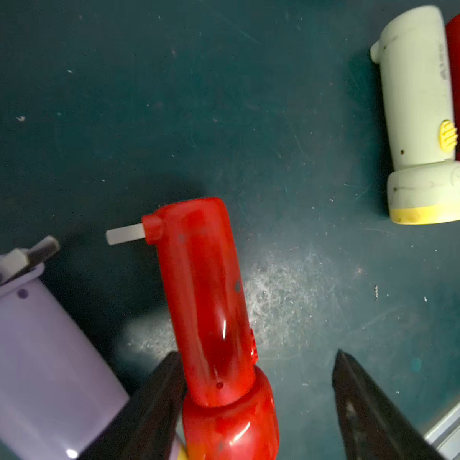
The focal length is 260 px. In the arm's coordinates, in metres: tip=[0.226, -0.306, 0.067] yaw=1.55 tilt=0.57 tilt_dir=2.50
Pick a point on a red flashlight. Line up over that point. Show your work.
Red flashlight: at (209, 302)
Spot straight below the gripper: (247, 350)
Error right in the image ≈ -0.015 m
Error up in the image ≈ 0.021 m
Image right, in the arm's axes = (cos(yaw), sin(yaw)) = (cos(1.55), sin(1.55)) = (0.021, 1.000)
Image up, in the arm's axes = (-sin(yaw), cos(yaw)) = (-1.000, 0.021)
Move = error right * image right + error up * image up = -0.015 * (0.021, 1.000) + 0.021 * (-1.000, 0.021) = (-0.021, -0.015) m
Target = tip + move = (0.226, -0.306) + (-0.021, -0.015) = (0.205, -0.321) m
Distance to move = sqrt((-0.021)^2 + (-0.015)^2) = 0.026 m
Lined up before moving (within 0.02 m)? 0.026 >= 0.02, so no
